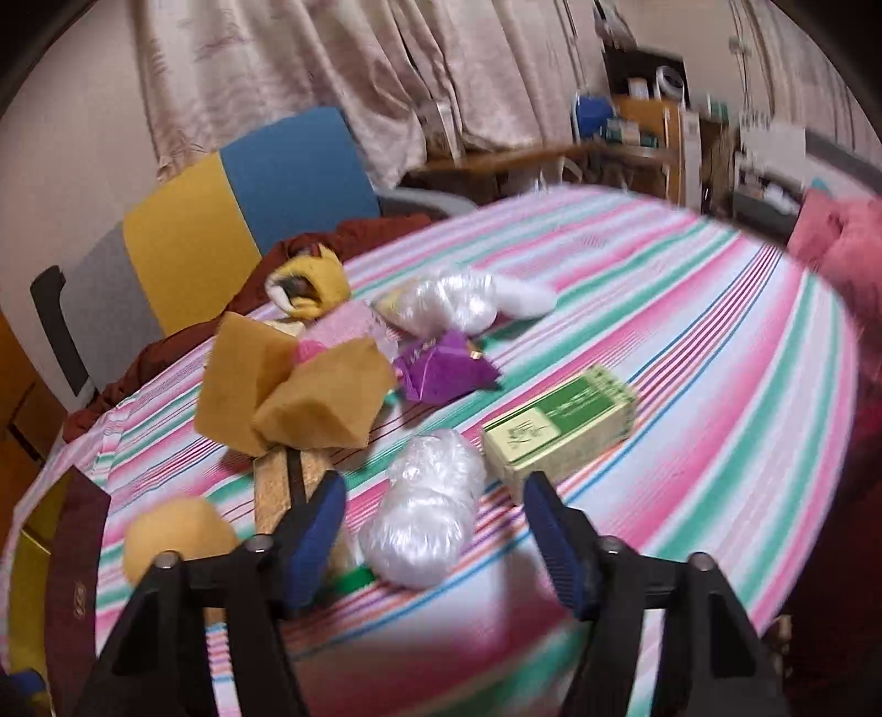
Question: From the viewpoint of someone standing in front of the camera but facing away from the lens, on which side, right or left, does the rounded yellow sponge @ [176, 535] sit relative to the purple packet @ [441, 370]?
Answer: Left

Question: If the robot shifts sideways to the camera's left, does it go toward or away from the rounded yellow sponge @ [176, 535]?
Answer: Toward

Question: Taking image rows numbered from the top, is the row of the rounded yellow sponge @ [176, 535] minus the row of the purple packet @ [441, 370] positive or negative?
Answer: Positive

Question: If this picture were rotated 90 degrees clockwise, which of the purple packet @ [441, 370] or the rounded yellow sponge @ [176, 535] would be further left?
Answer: The rounded yellow sponge

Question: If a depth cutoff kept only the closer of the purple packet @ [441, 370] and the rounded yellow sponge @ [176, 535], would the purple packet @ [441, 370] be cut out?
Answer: Yes

